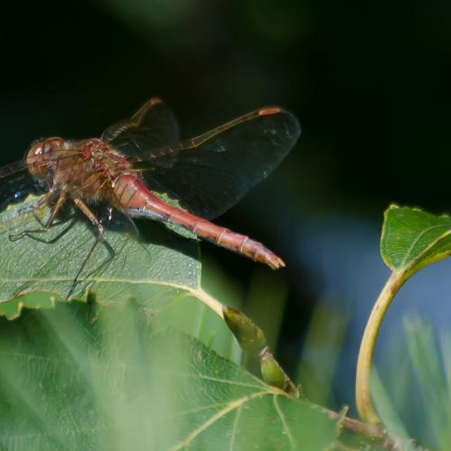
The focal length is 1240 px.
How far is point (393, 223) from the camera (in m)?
0.166
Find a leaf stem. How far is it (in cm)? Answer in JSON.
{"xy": [371, 345], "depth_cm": 16.2}
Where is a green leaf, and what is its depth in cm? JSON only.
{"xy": [87, 391], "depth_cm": 14.8}
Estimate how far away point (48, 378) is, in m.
0.146
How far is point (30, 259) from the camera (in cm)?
18.8
